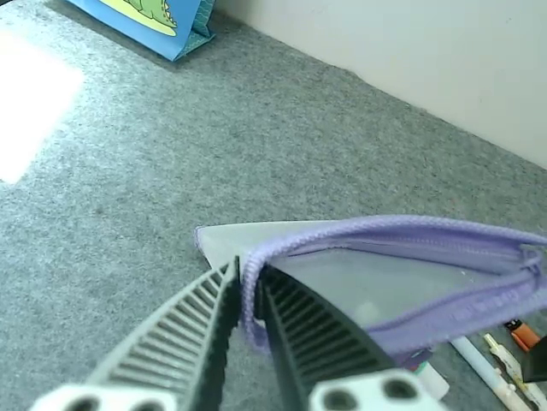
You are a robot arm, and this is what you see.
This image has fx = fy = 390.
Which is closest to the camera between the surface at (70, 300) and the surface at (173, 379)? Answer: The surface at (173, 379).
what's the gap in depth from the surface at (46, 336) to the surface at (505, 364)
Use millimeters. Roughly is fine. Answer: Around 52 mm.
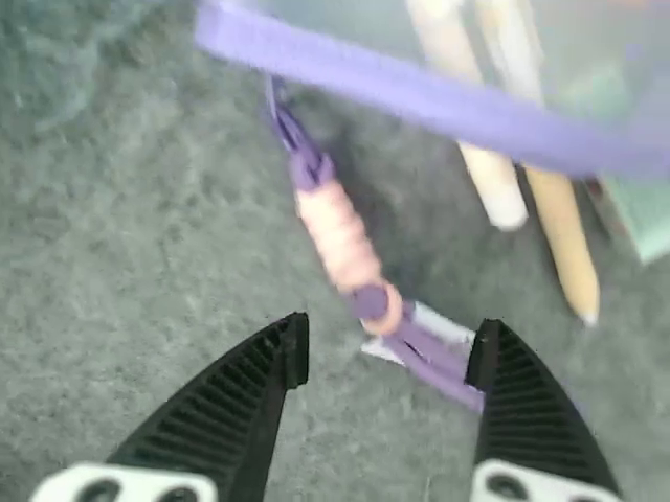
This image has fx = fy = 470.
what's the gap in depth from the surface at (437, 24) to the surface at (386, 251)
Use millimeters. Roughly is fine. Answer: Around 35 mm.
